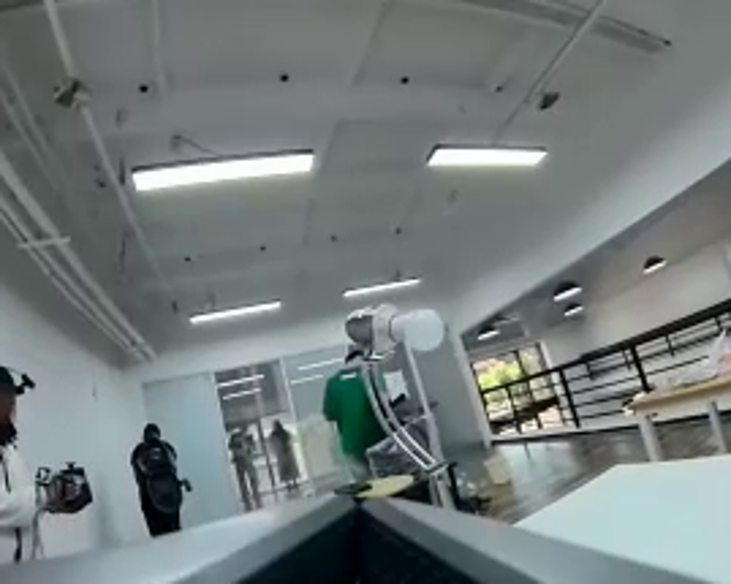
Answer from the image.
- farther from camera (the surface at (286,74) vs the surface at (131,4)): The surface at (286,74)
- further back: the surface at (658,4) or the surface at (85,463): The surface at (85,463)
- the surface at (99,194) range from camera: 348 cm
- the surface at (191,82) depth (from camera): 269 cm
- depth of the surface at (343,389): 314 cm
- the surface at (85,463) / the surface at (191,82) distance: 362 cm
